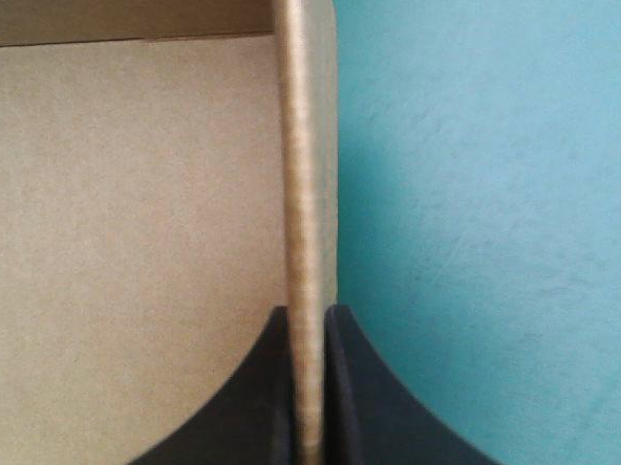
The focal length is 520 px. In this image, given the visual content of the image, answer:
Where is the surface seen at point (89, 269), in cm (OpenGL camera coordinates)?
(-8.2, -1.4, -19.4)

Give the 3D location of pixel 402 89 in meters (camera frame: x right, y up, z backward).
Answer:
(0.044, 0.070, -0.249)

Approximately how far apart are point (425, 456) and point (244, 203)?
13.0cm

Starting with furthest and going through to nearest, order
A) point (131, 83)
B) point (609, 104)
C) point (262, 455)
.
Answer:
point (609, 104) → point (131, 83) → point (262, 455)

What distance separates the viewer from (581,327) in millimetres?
228

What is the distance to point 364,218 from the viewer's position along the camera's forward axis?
25.1cm

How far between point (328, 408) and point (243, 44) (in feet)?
0.428

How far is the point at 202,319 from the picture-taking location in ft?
0.622

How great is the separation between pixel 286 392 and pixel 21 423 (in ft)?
0.543

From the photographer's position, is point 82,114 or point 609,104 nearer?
point 82,114

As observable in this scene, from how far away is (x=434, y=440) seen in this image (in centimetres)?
7.1

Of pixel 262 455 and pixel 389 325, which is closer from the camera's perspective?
pixel 262 455

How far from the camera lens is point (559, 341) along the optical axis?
0.753 feet

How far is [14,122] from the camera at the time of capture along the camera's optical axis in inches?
7.51

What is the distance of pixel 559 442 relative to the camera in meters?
0.227

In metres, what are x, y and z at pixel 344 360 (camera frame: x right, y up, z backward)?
(0.006, -0.023, -0.094)

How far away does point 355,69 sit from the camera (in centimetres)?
25.5

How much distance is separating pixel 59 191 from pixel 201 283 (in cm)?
6.3

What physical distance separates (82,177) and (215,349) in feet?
0.262

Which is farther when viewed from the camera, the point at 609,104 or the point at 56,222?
the point at 609,104

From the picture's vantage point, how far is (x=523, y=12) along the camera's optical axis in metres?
0.238

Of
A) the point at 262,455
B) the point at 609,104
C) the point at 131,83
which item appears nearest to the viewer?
the point at 262,455

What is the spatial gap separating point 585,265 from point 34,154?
22.9 centimetres
